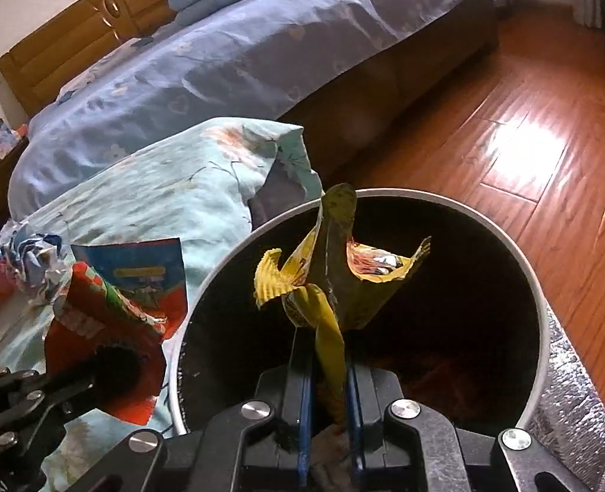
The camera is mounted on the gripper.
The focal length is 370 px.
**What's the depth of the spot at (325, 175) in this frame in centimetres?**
96.0

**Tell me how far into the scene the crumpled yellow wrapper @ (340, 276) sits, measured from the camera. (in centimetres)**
11.0

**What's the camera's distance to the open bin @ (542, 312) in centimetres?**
14.0

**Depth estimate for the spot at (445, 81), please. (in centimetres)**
121.5

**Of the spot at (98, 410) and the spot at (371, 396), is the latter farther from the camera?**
No

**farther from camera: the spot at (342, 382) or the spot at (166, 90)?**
spot at (166, 90)

